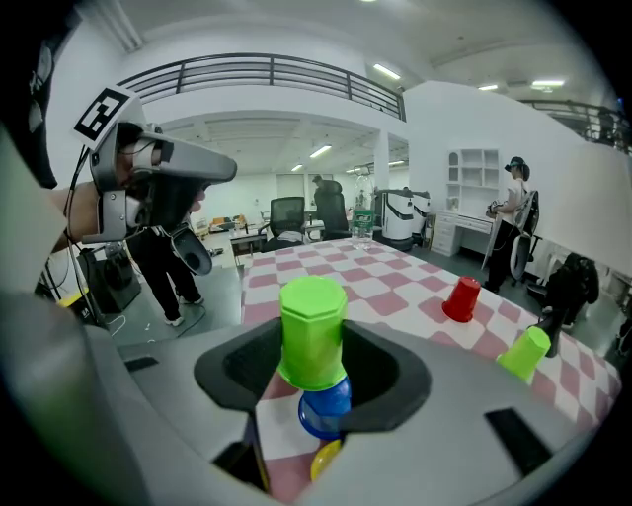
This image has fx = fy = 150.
Prompt: How far into the scene is pixel x=435, y=223, counting from the camera? Round it.
Response: The depth is 2.2 m.

Prompt: I'm checking: the green cup at x=313, y=331 further than 0.1 m from the camera? (Y/N)
Response: N.

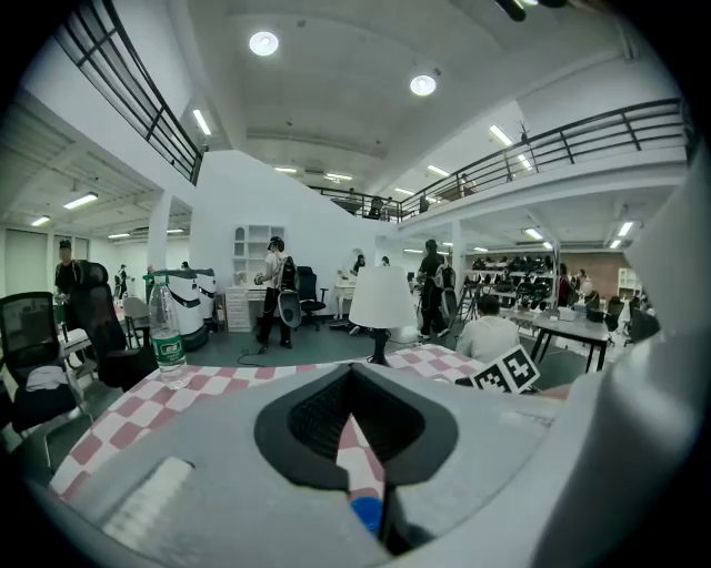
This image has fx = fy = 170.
Prompt: How far into the scene is pixel x=331, y=318, counting from the camera? Round it.
Response: The depth is 3.5 m.

Prompt: I'm checking: pixel x=247, y=257 further than 7 m from the camera? (Y/N)
Response: N.

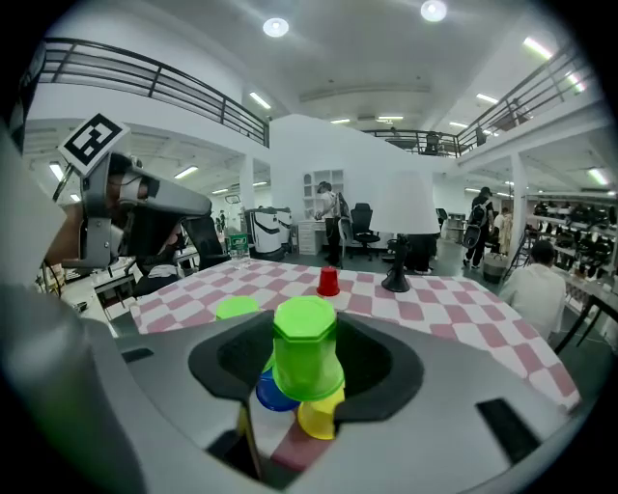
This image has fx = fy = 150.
Prompt: How far into the scene is pixel x=336, y=189, counting from the camera? Round it.
Response: The depth is 3.1 m.

Prompt: I'm checking: pixel x=277, y=131 further than 2 m from the camera? (Y/N)
Response: Y.

